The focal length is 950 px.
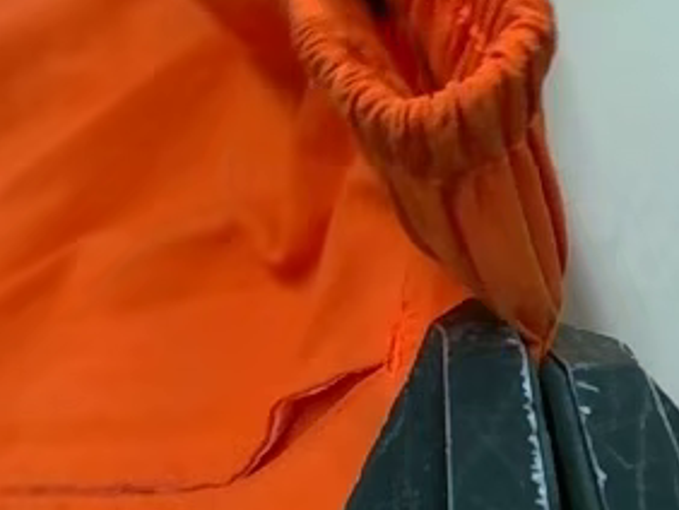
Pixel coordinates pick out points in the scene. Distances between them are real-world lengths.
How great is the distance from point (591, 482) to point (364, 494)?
0.051 feet

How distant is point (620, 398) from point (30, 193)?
171mm

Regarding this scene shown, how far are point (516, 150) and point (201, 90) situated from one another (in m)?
0.155

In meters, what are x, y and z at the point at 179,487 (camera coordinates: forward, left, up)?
(0.171, 0.028, -0.041)

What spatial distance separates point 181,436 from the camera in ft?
0.582

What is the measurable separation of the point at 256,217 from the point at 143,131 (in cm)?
3.9

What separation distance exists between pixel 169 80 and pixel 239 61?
0.017 metres

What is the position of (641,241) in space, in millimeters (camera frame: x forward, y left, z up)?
(183, -60, 3)

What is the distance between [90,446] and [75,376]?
1.6 cm

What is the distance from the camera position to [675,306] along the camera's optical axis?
0.567 feet

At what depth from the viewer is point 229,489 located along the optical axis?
16.7 centimetres

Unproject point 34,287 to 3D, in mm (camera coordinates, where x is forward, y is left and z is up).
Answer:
(204, 62, -7)

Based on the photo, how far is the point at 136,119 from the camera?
218mm

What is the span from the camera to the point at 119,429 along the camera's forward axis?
0.597ft

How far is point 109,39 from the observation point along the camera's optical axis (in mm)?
229

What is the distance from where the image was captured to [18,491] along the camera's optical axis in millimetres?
179

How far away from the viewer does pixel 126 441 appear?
0.180m

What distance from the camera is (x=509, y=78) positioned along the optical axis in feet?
0.221
